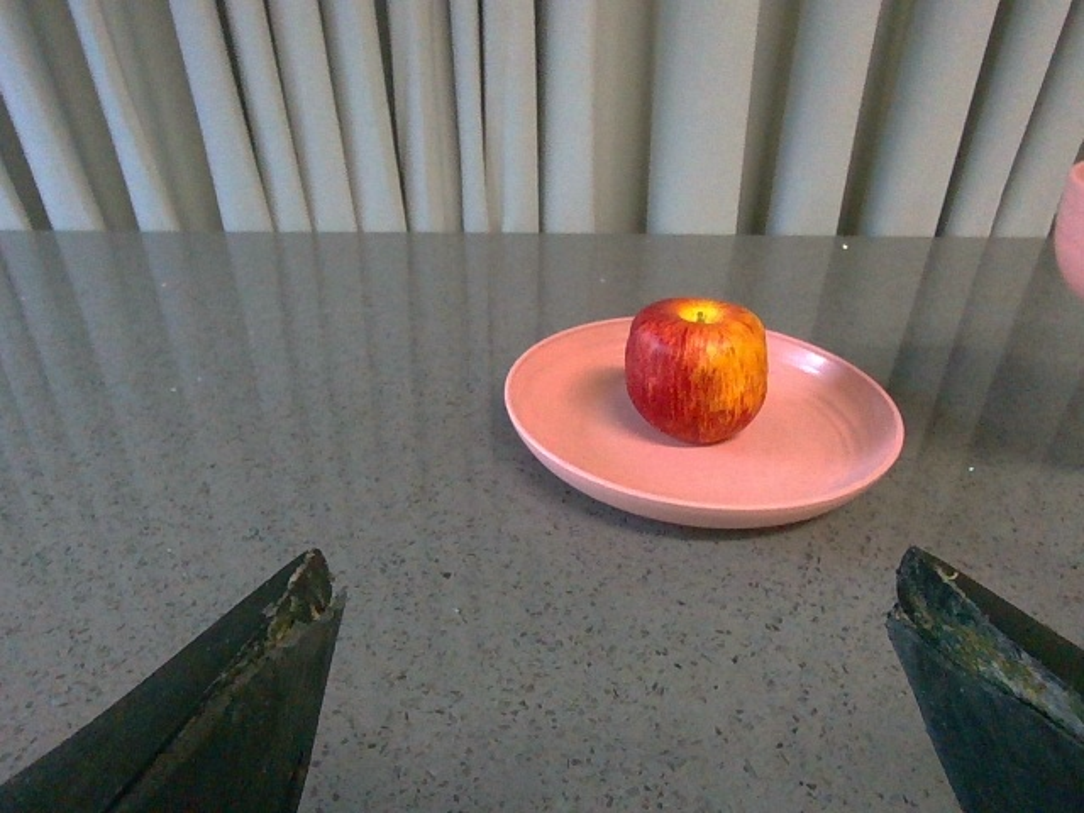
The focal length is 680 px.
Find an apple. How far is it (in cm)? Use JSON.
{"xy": [698, 368], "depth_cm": 30.4}
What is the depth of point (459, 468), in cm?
33.0
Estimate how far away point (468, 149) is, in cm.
66.8
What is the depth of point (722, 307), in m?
0.337
